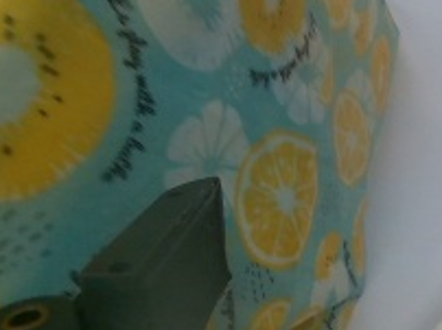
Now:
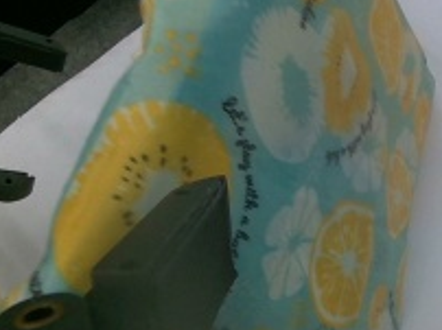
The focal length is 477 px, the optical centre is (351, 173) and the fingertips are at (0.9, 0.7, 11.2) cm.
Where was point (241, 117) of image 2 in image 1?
[124, 4]
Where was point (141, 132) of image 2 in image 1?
out of view
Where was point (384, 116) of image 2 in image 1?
[326, 46]
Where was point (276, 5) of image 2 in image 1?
out of view
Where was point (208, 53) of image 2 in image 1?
out of view
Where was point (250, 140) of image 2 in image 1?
[138, 34]
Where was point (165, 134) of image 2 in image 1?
[11, 3]
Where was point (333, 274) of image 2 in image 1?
[267, 209]
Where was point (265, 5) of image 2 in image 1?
out of view
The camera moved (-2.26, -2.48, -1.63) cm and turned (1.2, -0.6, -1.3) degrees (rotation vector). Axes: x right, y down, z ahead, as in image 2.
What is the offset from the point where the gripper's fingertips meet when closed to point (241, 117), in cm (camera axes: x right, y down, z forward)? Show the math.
In image 1: (124, 4)
Lens distortion: small
Without the rotation = (124, 4) rotated by (-1.2, 0.6, 1.3) degrees = (135, 11)
Disparity in x = 135 - 241 = -106 px
Pixels from centre = 135 - 351 = -216 px
Depth = (focal length · move right - pixels from centre · move ahead) / disparity = (477 · (-2.26) - (-216) · (-1.63)) / (-106) = (-1078.02 - 352.08) / (-106) = -1430.1 / (-106) = 13.5 cm
Right of the camera = (x - centre x) · depth / focal length = (241 - 351) · 13.5 / 477 = -3.1 cm
Down from the camera = (y - centre y) · depth / focal length = (117 - 173) · 13.5 / 477 = -1.6 cm
Offset = (right, down, depth) - fingertips = (-3.1, -1.6, 13.5) - (0.9, 0.7, 11.2) = (-4.0, -2.3, 2.3) cm
Is that point where the fingertips would close? no
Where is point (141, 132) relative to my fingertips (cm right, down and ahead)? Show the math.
In image 1: out of view, so can't triangulate
Estimated depth ≈ 11.2 cm
Right of the camera = (x - centre x) · depth / focal length = (141 - 351) · 11.2 / 477 = -4.9 cm
Down from the camera = (y - centre y) · depth / focal length = (132 - 173) · 11.2 / 477 = -1.0 cm
Offset = (right, down, depth) - fingertips = (-4.9, -1.0, 11.2) - (0.9, 0.7, 11.2) = (-5.8, -1.7, 0.0) cm
Is that point where the fingertips would close? no
